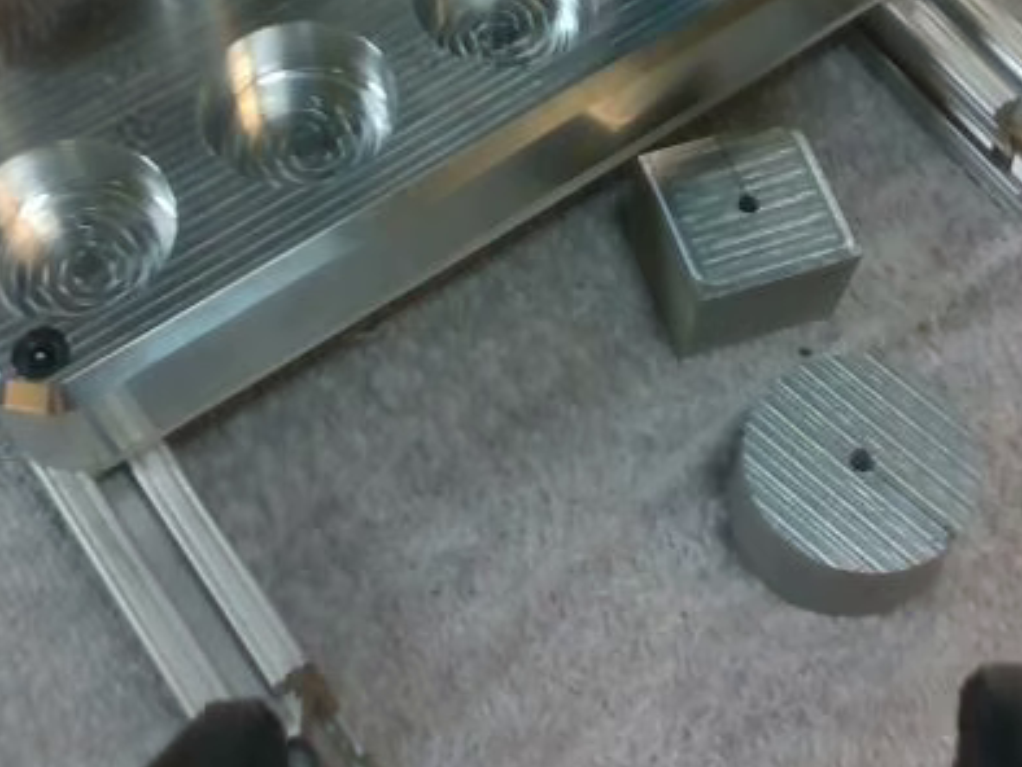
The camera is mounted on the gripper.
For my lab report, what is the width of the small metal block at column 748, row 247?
4.7 cm

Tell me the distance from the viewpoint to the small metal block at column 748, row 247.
34.6 cm

